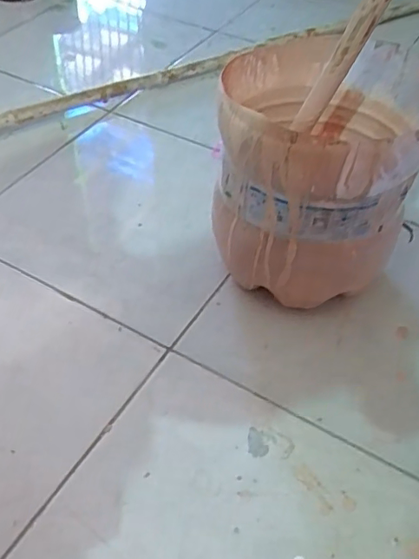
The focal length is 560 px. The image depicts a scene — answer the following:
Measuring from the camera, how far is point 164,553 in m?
0.540

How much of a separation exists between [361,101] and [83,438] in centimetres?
54.6

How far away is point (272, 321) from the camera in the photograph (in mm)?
735

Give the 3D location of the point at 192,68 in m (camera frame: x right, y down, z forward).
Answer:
(-0.035, -0.419, 1.136)

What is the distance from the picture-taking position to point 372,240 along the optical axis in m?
0.666

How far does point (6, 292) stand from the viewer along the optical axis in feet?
2.509

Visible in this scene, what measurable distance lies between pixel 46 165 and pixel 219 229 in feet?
1.409

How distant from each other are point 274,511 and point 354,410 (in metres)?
0.162

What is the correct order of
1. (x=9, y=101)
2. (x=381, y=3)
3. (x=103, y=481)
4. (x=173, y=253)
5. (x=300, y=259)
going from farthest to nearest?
(x=9, y=101) > (x=173, y=253) > (x=300, y=259) > (x=103, y=481) > (x=381, y=3)

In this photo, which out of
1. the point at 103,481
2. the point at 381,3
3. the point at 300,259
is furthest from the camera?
the point at 300,259

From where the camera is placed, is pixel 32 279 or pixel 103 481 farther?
pixel 32 279

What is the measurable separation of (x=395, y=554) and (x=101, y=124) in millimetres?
822

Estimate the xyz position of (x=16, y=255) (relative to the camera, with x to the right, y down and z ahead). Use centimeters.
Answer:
(-28.1, -3.4, 81.0)

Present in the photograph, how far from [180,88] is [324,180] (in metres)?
0.674

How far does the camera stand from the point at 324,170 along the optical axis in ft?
1.858

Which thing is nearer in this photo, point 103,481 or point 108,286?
point 103,481

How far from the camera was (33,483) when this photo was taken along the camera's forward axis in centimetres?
58.7

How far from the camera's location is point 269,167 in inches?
23.28

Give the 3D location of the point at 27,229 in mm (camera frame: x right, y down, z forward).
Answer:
(-280, -76, 860)

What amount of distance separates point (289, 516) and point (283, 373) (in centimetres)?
17.3

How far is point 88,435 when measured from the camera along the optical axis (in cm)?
62.7

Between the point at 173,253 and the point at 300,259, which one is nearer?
the point at 300,259

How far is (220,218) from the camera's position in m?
0.708
